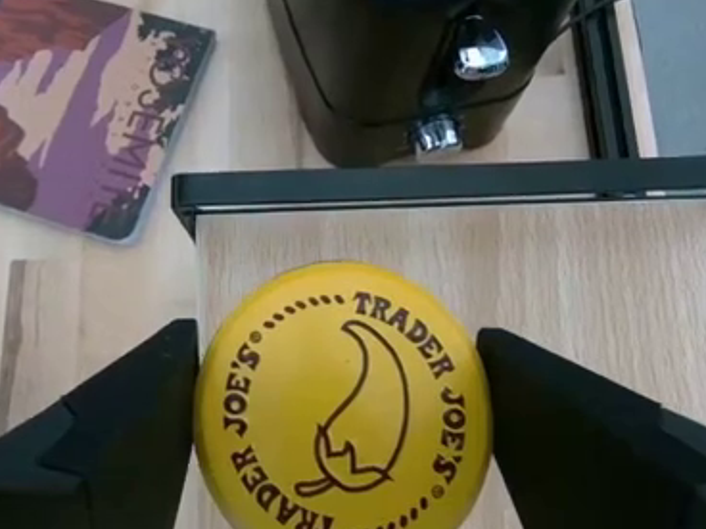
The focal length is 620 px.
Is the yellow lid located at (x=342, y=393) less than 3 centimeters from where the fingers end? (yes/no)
Yes
